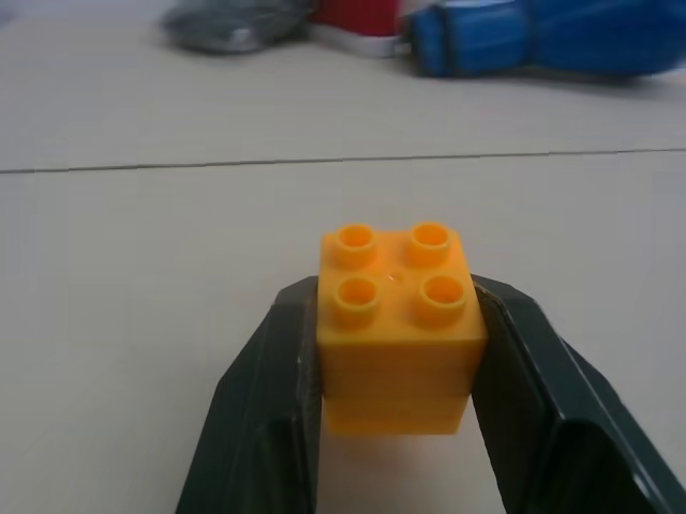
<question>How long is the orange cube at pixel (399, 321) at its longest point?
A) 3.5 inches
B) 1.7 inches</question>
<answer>B</answer>
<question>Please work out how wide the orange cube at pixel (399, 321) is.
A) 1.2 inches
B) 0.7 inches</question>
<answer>A</answer>
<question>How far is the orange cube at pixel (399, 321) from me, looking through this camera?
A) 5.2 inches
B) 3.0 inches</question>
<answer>B</answer>
